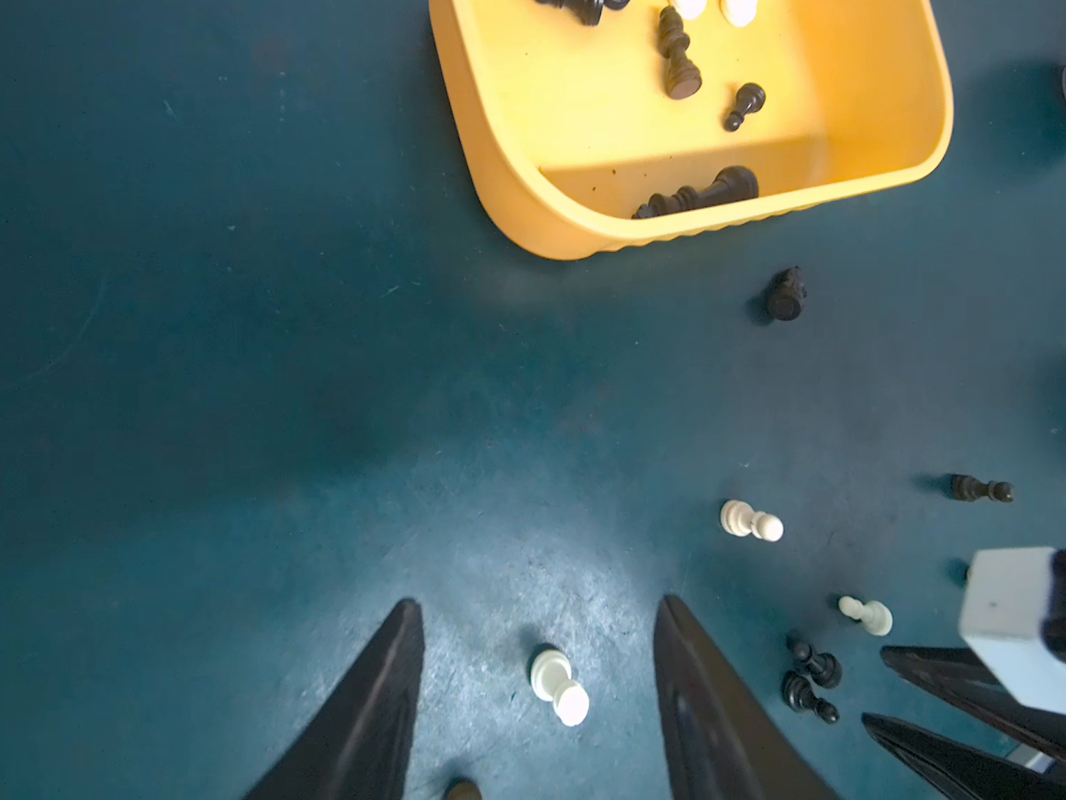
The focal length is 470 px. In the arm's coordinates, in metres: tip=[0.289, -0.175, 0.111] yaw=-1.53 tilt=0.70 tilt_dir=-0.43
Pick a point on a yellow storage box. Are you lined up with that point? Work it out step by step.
Yellow storage box: pixel (576, 136)
Going straight down, the gripper lands at: (448, 541)
Offset right in the image ≈ 0.057 m
Offset up in the image ≈ 0.171 m
Image right, in the arm's axes = (cos(yaw), sin(yaw)) = (cos(-1.53), sin(-1.53)) = (0.041, -0.999)
Image up, in the arm's axes = (-sin(yaw), cos(yaw)) = (0.999, 0.041)
Move = offset right × image right + offset up × image up = 0.057 × (0.041, -0.999) + 0.171 × (0.999, 0.041) = (0.173, -0.050) m
Target = tip + move = (0.289, -0.175) + (0.173, -0.050) = (0.462, -0.225) m
Length of the move = √(0.173² + (-0.050)²) = 0.180 m
Lined up (within 0.02 m)? 0.180 ≥ 0.02, so no
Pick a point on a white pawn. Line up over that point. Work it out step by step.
White pawn: pixel (549, 675)
Going straight down, the gripper lands at: (448, 541)
Offset right in the image ≈ 0.040 m
Offset up in the image ≈ -0.050 m
Image right, in the arm's axes = (cos(yaw), sin(yaw)) = (cos(-1.53), sin(-1.53)) = (0.041, -0.999)
Image up, in the arm's axes = (-sin(yaw), cos(yaw)) = (0.999, 0.041)
Move = offset right × image right + offset up × image up = 0.040 × (0.041, -0.999) + (-0.050) × (0.999, 0.041) = (-0.048, -0.042) m
Target = tip + move = (0.289, -0.175) + (-0.048, -0.042) = (0.241, -0.217) m
Length of the move = √((-0.048)² + (-0.042)²) = 0.064 m
Already lined up (within 0.02 m)? 0.064 ≥ 0.02, so no
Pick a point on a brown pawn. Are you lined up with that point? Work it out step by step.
Brown pawn: pixel (684, 75)
Going straight down, the gripper lands at: (448, 541)
Offset right in the image ≈ 0.110 m
Offset up in the image ≈ 0.206 m
Image right, in the arm's axes = (cos(yaw), sin(yaw)) = (cos(-1.53), sin(-1.53)) = (0.041, -0.999)
Image up, in the arm's axes = (-sin(yaw), cos(yaw)) = (0.999, 0.041)
Move = offset right × image right + offset up × image up = 0.110 × (0.041, -0.999) + 0.206 × (0.999, 0.041) = (0.210, -0.101) m
Target = tip + move = (0.289, -0.175) + (0.210, -0.101) = (0.499, -0.276) m
Length of the move = √(0.210² + (-0.101)²) = 0.233 m
Lined up (within 0.02 m)? 0.233 ≥ 0.02, so no
